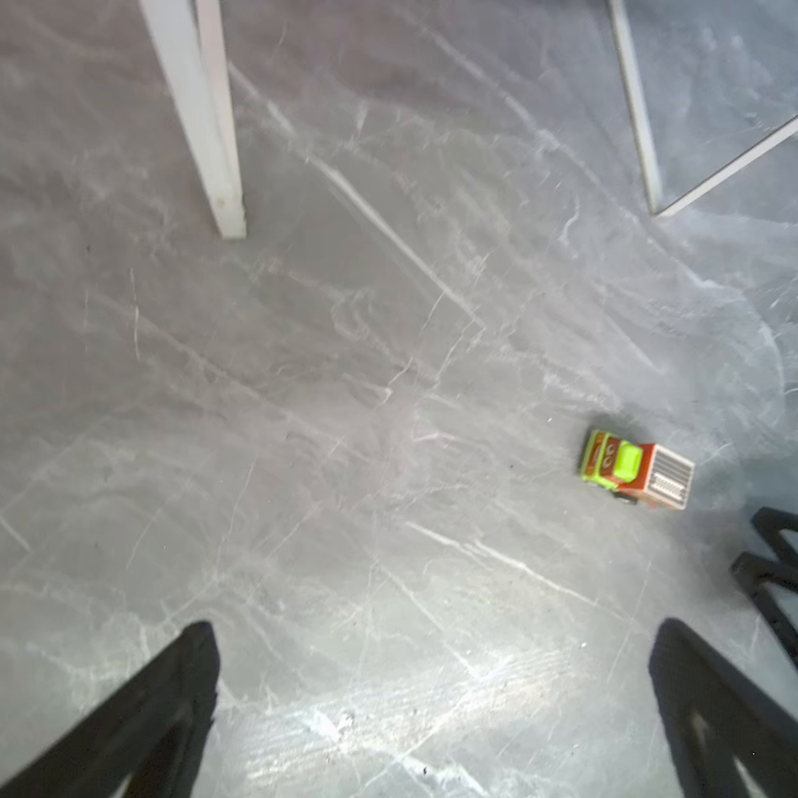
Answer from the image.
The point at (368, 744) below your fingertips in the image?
yes
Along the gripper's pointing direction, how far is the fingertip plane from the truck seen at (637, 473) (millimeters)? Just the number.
142
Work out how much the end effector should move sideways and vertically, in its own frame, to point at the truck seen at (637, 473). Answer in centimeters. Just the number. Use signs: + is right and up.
11.4, -6.3
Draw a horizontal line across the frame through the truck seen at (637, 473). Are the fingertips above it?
no
